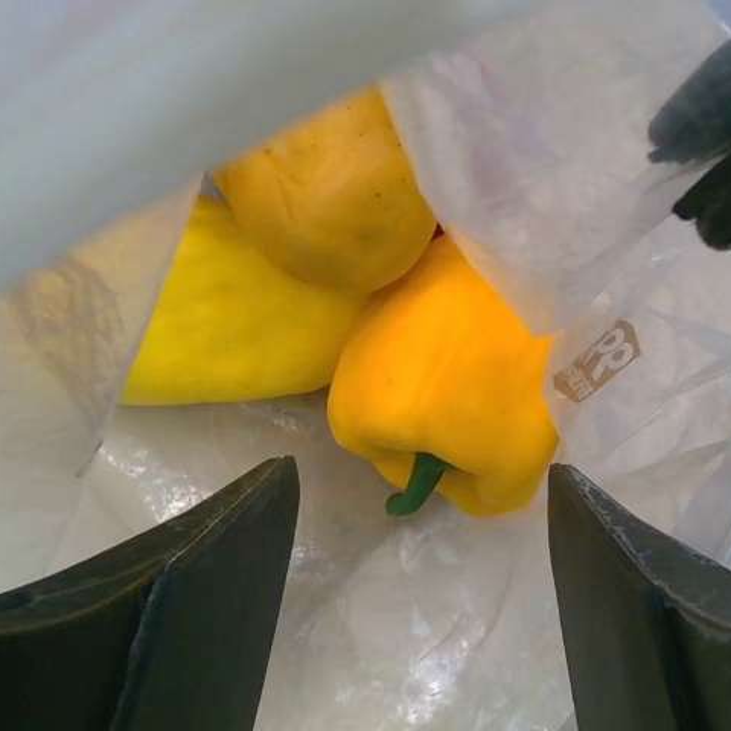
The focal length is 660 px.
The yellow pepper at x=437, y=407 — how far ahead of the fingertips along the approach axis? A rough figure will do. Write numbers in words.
three centimetres
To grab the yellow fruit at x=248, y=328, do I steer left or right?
left
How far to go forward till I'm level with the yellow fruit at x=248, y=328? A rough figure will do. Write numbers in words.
five centimetres
